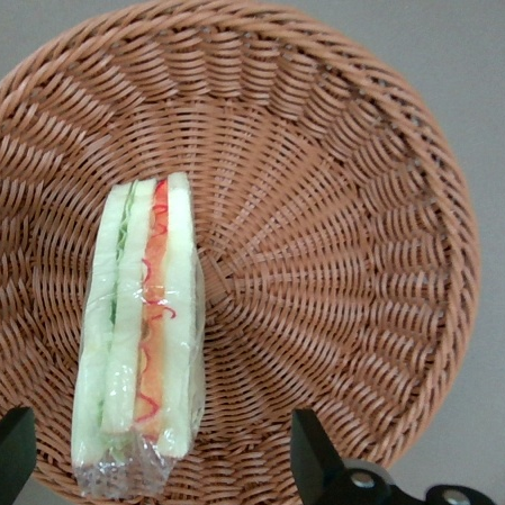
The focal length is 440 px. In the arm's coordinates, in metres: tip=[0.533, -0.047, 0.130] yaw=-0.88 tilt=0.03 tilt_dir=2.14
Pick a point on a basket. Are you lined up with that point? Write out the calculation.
Basket: pixel (336, 224)
Where the gripper would land: (169, 400)
Error right in the image ≈ 0.092 m
Error up in the image ≈ 0.066 m
Image right, in the arm's axes = (cos(yaw), sin(yaw)) = (cos(-0.88), sin(-0.88)) = (0.637, -0.771)
Image up, in the arm's axes = (-sin(yaw), cos(yaw)) = (0.771, 0.637)
Move = error right × image right + error up × image up = 0.092 × (0.637, -0.771) + 0.066 × (0.771, 0.637) = (0.109, -0.029) m
Goal = tip + move = (0.533, -0.047) + (0.109, -0.029) = (0.642, -0.076) m
Distance to move = √(0.109² + (-0.029)²) = 0.113 m
Lined up (within 0.02 m)? 0.113 ≥ 0.02, so no
